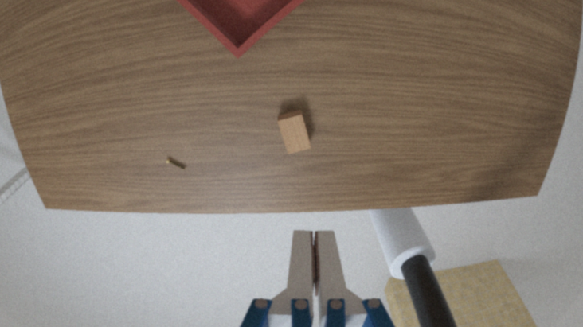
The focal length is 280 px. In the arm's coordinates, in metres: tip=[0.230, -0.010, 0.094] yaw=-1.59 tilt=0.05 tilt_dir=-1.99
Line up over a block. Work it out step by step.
Block: pixel (294, 131)
Spot straight below the gripper: (297, 118)
Gap right in the image ≈ -0.004 m
Gap up in the image ≈ -0.016 m
Image right, in the arm's axes = (cos(yaw), sin(yaw)) = (cos(-1.59), sin(-1.59)) = (-0.019, -1.000)
Image up, in the arm's axes = (-sin(yaw), cos(yaw)) = (1.000, -0.019)
Move = gap right · image right + gap up · image up = -0.004 · (-0.019, -1.000) + (-0.016) · (1.000, -0.019) = (-0.016, 0.004) m
New position = tip + move = (0.230, -0.010) + (-0.016, 0.004) = (0.214, -0.006) m
Distance to move = √((-0.016)² + 0.004²) = 0.016 m
Already lined up (within 0.02 m)? 0.016 < 0.02, so yes
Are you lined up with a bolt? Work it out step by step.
Bolt: pixel (175, 164)
Spot straight below the gripper: (297, 118)
Gap right in the image ≈ -0.161 m
Gap up in the image ≈ -0.065 m
Image right, in the arm's axes = (cos(yaw), sin(yaw)) = (cos(-1.59), sin(-1.59)) = (-0.019, -1.000)
Image up, in the arm's axes = (-sin(yaw), cos(yaw)) = (1.000, -0.019)
Move = gap right · image right + gap up · image up = -0.161 · (-0.019, -1.000) + (-0.065) · (1.000, -0.019) = (-0.062, 0.162) m
New position = tip + move = (0.230, -0.010) + (-0.062, 0.162) = (0.168, 0.152) m
Distance to move = √((-0.062)² + 0.162²) = 0.173 m
Lined up (within 0.02 m)? 0.173 ≥ 0.02, so no
